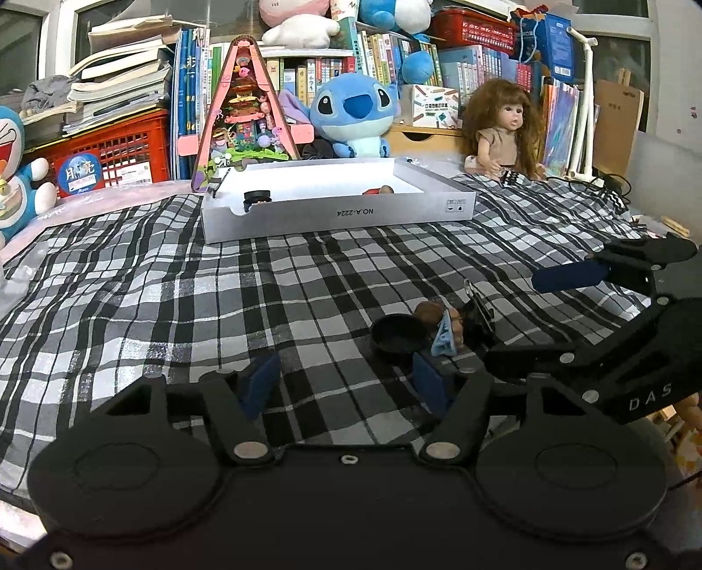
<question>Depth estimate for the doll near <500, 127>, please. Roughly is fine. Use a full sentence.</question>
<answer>The camera's distance to the doll near <500, 127> comes out to 59 cm.</answer>
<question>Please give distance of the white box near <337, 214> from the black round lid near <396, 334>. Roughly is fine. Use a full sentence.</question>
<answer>The distance of the white box near <337, 214> from the black round lid near <396, 334> is about 17 cm.</answer>
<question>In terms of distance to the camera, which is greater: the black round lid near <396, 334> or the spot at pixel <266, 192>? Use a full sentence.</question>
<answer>From the camera's viewpoint, the farther of the black round lid near <396, 334> and the spot at pixel <266, 192> is the spot at pixel <266, 192>.</answer>
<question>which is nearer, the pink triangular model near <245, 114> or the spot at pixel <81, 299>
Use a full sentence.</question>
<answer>Checking the pink triangular model near <245, 114> against the spot at pixel <81, 299>, the one with less depth is the spot at pixel <81, 299>.</answer>
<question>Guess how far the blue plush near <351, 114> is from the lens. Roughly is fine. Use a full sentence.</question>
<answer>The camera sees the blue plush near <351, 114> at a depth of 48 cm.</answer>
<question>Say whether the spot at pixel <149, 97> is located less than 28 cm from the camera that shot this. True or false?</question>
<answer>False.</answer>
